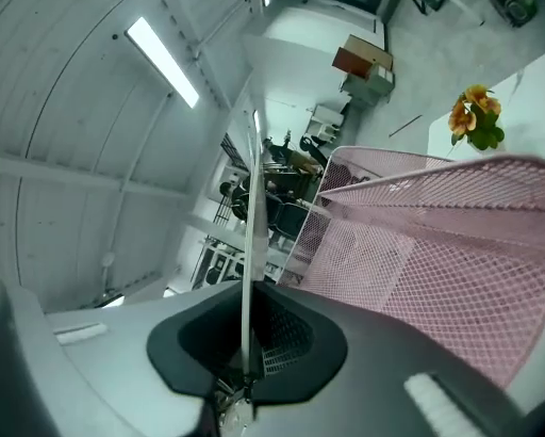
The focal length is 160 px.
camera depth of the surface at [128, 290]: 214 cm
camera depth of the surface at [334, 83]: 266 cm
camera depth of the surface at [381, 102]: 220 cm
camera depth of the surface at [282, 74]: 278 cm
